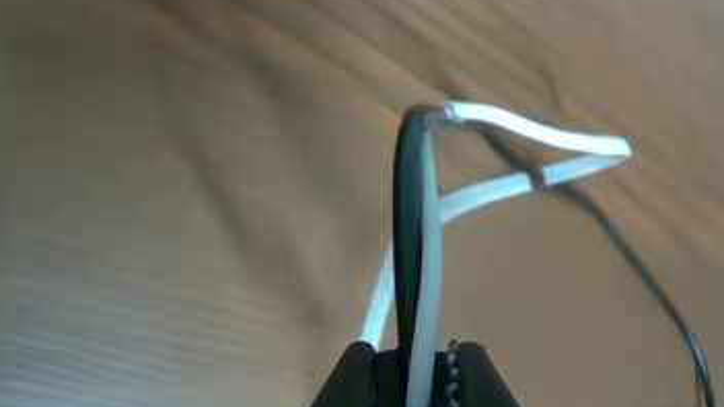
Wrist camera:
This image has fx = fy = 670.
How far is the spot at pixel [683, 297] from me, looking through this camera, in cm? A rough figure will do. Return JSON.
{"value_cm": 36}

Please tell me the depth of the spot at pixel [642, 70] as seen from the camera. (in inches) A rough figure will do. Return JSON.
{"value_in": 13}

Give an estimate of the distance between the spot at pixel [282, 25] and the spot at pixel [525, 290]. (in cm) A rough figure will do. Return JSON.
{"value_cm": 16}

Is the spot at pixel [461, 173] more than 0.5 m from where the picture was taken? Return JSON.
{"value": false}

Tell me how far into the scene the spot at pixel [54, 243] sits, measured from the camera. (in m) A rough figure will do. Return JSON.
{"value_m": 0.21}

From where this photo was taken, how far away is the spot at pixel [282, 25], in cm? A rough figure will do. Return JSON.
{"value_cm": 25}

